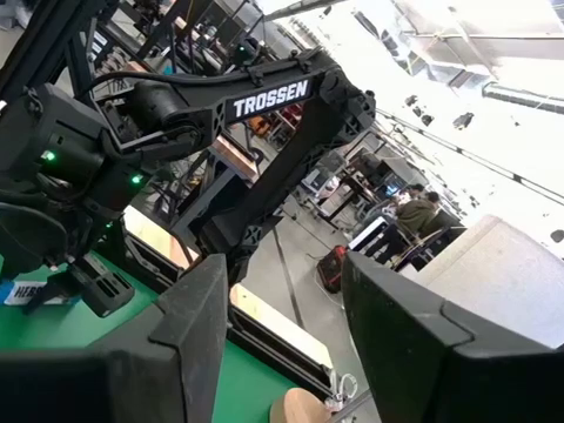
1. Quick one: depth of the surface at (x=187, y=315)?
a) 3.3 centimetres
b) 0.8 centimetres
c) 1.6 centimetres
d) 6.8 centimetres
d
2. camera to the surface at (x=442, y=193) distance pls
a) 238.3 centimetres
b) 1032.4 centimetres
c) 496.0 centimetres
c
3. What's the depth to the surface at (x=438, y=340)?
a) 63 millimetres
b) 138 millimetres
a
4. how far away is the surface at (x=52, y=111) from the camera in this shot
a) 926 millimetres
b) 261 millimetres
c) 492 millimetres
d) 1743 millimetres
b
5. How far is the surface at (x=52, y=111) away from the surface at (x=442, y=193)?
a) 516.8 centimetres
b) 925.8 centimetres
a
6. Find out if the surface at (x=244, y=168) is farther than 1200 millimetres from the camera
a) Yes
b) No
a
